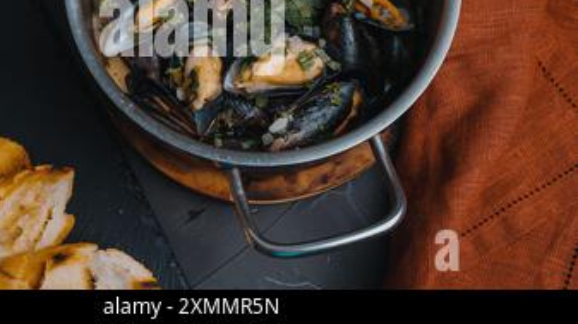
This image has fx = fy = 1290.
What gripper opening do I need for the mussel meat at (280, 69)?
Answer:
roughly 25 mm
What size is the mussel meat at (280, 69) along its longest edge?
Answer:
About 55 mm.
